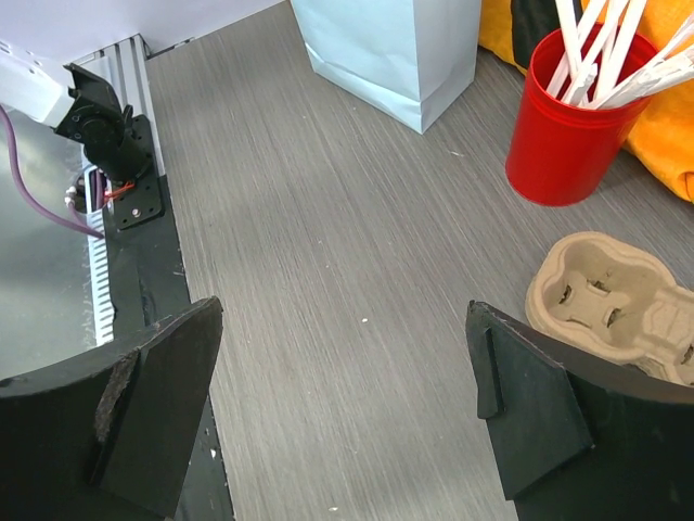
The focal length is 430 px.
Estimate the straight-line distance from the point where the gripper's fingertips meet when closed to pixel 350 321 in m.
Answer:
0.326

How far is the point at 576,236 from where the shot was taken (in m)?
0.391

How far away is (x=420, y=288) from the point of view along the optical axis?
0.472 m

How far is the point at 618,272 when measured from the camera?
38.6 centimetres

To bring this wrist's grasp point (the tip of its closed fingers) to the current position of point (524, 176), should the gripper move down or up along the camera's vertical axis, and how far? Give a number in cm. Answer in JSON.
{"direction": "up", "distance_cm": 11.1}

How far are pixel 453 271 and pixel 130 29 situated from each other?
0.722 meters

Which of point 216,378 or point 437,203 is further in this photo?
point 437,203

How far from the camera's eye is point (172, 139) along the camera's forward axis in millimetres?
639

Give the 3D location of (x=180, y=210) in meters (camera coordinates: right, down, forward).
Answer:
(-0.231, -0.069, 0.581)

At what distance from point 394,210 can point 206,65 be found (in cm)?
42.6

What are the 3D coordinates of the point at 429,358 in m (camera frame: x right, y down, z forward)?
(0.084, 0.102, 0.439)

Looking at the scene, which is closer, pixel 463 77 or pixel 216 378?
pixel 216 378

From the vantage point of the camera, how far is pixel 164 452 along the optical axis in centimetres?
10.5

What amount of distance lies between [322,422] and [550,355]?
0.376 metres

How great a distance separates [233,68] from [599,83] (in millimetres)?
524

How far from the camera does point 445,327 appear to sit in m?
0.449

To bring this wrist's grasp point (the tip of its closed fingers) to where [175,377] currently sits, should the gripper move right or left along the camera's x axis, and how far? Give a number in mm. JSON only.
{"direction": "left", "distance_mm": 43}

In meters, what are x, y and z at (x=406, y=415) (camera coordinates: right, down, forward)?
(0.057, 0.154, 0.422)

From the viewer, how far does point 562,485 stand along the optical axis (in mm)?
83

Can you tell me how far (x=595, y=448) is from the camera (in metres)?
0.071

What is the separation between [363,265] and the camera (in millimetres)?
496

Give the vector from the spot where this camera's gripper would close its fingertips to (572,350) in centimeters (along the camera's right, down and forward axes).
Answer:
(5.5, 0.3, -5.1)

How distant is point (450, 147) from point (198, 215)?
13.51 inches

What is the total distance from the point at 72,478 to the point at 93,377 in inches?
0.66

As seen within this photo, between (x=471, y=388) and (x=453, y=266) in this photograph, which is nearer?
(x=471, y=388)

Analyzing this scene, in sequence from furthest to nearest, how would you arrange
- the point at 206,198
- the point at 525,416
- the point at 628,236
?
the point at 206,198
the point at 628,236
the point at 525,416

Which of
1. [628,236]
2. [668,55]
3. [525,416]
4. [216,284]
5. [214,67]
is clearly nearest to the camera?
[525,416]
